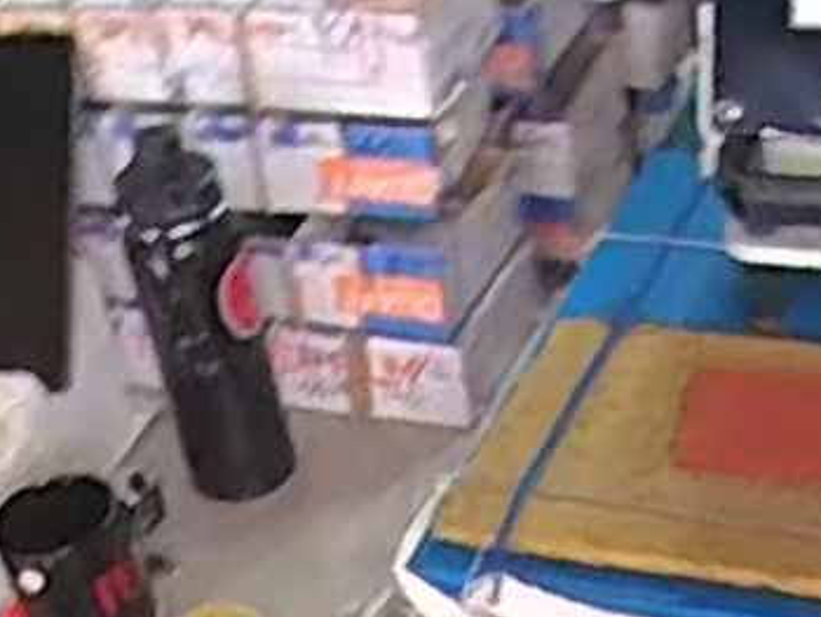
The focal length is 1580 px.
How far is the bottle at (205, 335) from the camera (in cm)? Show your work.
Opposite edges: (152, 123), (254, 499)
Physical size ≈ 27.7 cm
Size in pixels = √((254 − 152)² + (499 − 123)²) = 390 px
Depth = focal length × physical size ÷ size in pixels = 1580 × 27.7 ÷ 390 = 112.2 cm
